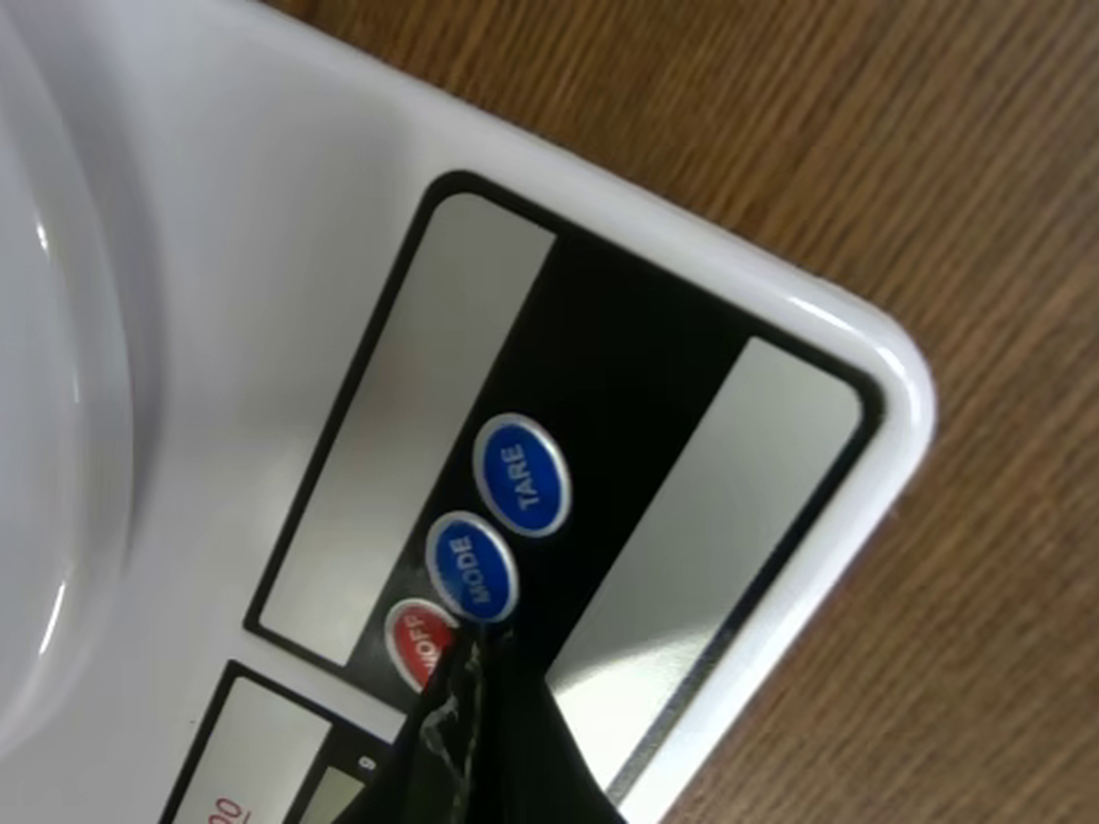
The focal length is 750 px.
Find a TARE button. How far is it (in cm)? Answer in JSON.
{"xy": [518, 468], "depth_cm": 8.9}
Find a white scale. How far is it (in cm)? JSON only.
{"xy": [269, 273], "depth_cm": 9.0}
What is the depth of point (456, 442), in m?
0.090
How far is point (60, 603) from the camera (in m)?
0.096
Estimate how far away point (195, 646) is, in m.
0.105
